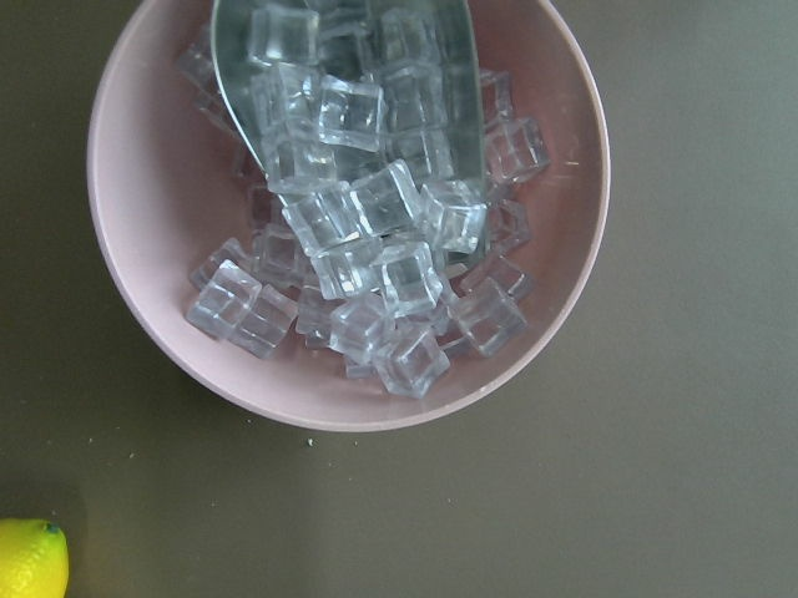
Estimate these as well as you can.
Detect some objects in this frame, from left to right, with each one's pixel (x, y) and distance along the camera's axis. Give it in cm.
1. yellow lemon: [34, 560], 27.8 cm
2. pink bowl: [163, 194], 25.5 cm
3. clear ice cube: [220, 307], 24.8 cm
4. clear ice cube: [231, 251], 26.8 cm
5. clear ice cube: [271, 314], 25.7 cm
6. clear ice cube: [278, 33], 22.5 cm
7. clear ice cube: [326, 218], 23.0 cm
8. clear ice cube: [346, 269], 23.4 cm
9. clear ice cube: [350, 113], 22.6 cm
10. clear ice cube: [360, 325], 23.6 cm
11. clear ice cube: [387, 201], 22.6 cm
12. clear ice cube: [405, 34], 22.8 cm
13. clear ice cube: [409, 283], 23.2 cm
14. clear ice cube: [412, 360], 24.1 cm
15. clear ice cube: [413, 92], 23.1 cm
16. clear ice cube: [427, 153], 23.3 cm
17. clear ice cube: [454, 219], 23.0 cm
18. clear ice cube: [488, 317], 24.6 cm
19. clear ice cube: [514, 280], 25.5 cm
20. clear ice cube: [515, 152], 26.2 cm

